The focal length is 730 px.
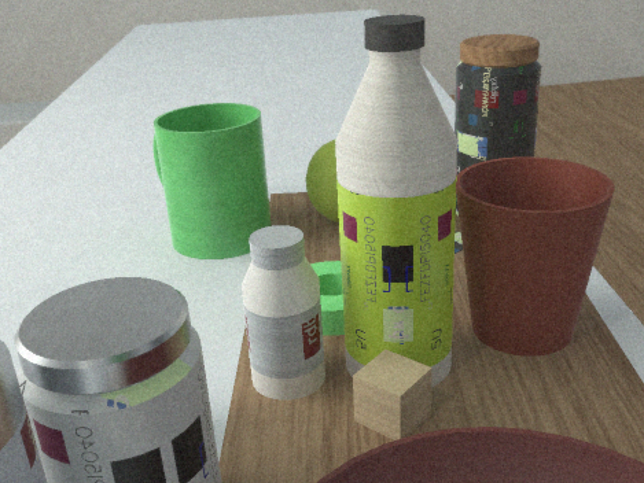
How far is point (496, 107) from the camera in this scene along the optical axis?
0.56m

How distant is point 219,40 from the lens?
1512 millimetres

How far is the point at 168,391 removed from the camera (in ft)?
0.90

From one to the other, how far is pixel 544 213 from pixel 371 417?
144mm

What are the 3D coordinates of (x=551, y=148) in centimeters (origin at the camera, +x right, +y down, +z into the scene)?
(88.5, -35.8, 281.4)

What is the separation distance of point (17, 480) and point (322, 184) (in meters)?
0.40

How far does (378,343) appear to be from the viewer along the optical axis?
409 mm

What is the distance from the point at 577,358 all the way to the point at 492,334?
0.170 ft

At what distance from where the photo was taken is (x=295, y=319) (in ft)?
1.31

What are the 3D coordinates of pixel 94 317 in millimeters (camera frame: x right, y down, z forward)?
(-90, 30, 286)

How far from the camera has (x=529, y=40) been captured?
1.868 ft

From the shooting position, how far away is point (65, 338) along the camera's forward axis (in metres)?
0.27

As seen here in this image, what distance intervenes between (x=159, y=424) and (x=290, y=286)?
5.26 inches

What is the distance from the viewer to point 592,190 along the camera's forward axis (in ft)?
1.46

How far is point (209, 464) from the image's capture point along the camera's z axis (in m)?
0.31

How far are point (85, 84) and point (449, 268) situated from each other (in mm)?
969

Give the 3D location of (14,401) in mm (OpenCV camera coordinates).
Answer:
(-99, 52, 234)
